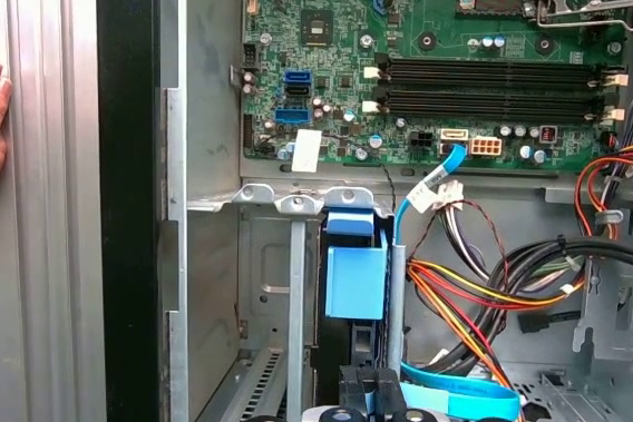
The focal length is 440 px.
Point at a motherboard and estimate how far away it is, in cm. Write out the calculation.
Position in the image: (407, 50)
Endpoints: (242, 50), (622, 58)
Apparent span = √((622 - 242)² + (58 - 50)²) = 380 px
Actual span ≈ 24.3 cm
Depth = focal length × actual span / apparent span = 440 × 24.3 / 380 = 28.1 cm
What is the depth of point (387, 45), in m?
0.283
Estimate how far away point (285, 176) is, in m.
0.303
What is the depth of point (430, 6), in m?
0.281
